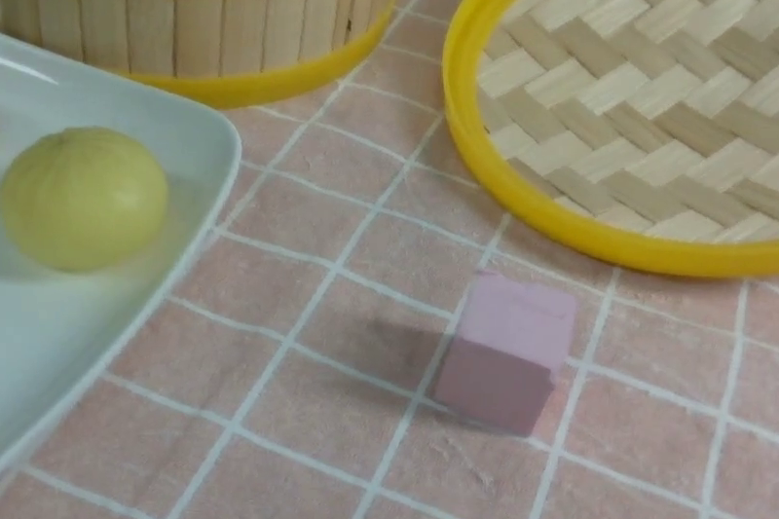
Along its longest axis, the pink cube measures 47 millimeters.
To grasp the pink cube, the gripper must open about 32 millimeters.
